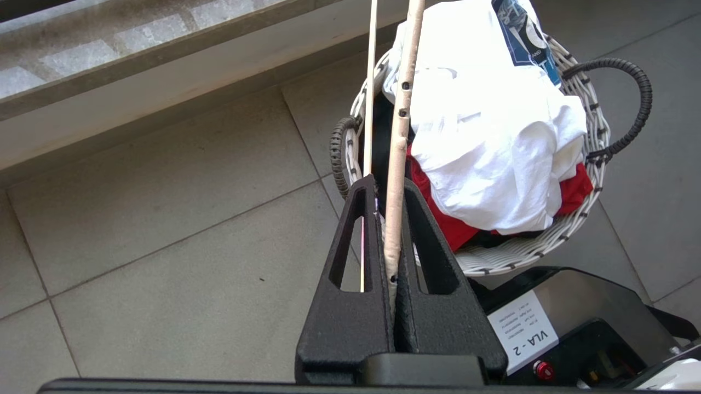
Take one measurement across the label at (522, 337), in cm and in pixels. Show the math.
Actual span ≈ 9.3 cm
Edges: (505, 305), (534, 359)
Span in the image = √((534 − 505)² + (359 − 305)²) = 61 px
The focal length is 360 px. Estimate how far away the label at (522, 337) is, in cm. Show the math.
Distance from the camera = focal length × actual span / span in the image = 360 × 9.3 / 61 = 54.9 cm
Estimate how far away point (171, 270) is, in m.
0.73
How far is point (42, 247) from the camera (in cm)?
70.6
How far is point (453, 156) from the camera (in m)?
0.42
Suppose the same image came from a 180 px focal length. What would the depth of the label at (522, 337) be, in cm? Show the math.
Distance from the camera = focal length × actual span / span in the image = 180 × 9.3 / 61 = 27.4 cm
